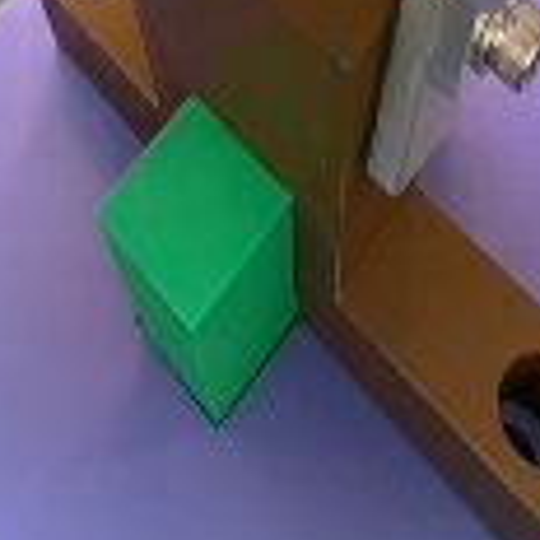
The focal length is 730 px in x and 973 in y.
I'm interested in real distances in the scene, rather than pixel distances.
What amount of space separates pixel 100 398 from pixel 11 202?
55 mm

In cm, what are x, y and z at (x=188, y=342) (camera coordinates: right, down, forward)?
(-1.8, 1.1, 15.8)

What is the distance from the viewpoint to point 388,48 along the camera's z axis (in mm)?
126

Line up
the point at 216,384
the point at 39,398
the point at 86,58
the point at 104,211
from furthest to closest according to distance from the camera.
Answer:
the point at 86,58 > the point at 39,398 > the point at 216,384 > the point at 104,211

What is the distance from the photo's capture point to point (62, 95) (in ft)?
0.748

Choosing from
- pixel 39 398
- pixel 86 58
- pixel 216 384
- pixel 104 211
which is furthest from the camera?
pixel 86 58

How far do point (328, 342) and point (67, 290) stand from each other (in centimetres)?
7.5

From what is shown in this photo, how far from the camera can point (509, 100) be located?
0.223 m

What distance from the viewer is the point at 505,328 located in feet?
0.597

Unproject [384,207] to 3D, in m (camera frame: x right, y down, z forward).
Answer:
(0.027, -0.012, 0.177)

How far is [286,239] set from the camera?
16.7cm

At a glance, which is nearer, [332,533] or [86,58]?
[332,533]

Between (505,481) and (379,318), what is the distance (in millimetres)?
39

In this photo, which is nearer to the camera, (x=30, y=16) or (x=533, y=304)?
(x=533, y=304)

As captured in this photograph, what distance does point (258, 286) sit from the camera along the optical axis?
16.5 centimetres

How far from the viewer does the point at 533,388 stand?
7.69 inches

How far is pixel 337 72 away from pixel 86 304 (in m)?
0.113

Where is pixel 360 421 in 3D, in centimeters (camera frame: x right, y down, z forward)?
(2.3, 2.9, 19.5)

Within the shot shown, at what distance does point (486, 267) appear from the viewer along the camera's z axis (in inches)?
7.35

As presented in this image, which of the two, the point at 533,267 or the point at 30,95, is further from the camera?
the point at 30,95

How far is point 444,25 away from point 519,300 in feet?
0.281

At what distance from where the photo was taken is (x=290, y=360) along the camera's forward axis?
0.659ft

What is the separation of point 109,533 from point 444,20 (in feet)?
0.423
